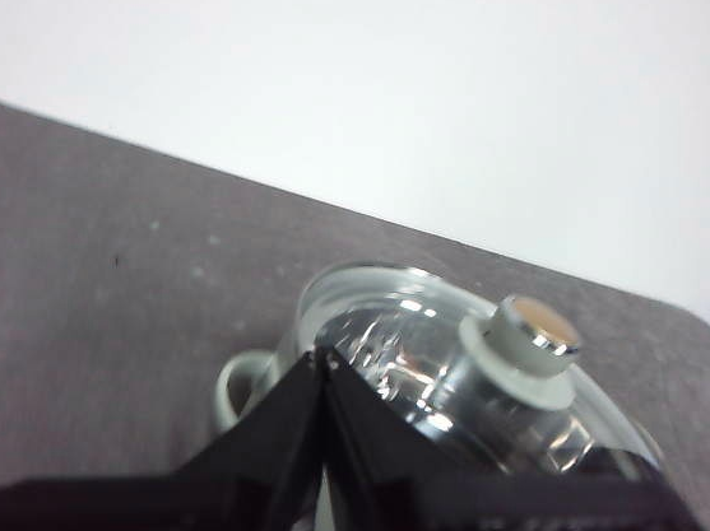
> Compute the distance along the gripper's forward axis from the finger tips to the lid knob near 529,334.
14.9 cm more.
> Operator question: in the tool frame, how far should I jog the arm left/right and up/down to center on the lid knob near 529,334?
You'd move 10.7 cm to the right and 7.4 cm down.
